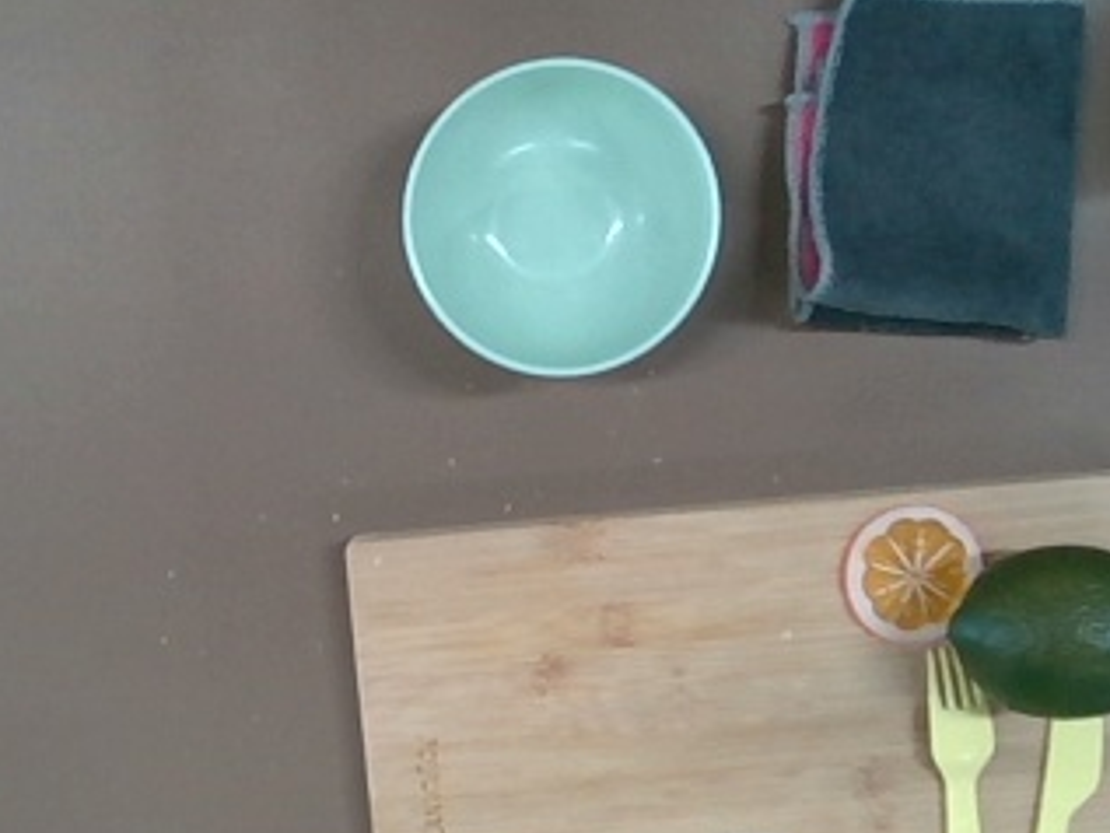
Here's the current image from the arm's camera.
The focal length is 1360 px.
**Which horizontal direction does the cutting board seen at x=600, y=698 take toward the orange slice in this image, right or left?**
Right

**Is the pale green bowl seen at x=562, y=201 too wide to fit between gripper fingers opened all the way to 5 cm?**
Yes

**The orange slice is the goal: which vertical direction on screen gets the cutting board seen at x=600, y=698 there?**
Up

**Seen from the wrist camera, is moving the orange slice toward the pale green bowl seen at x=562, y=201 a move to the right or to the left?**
Left

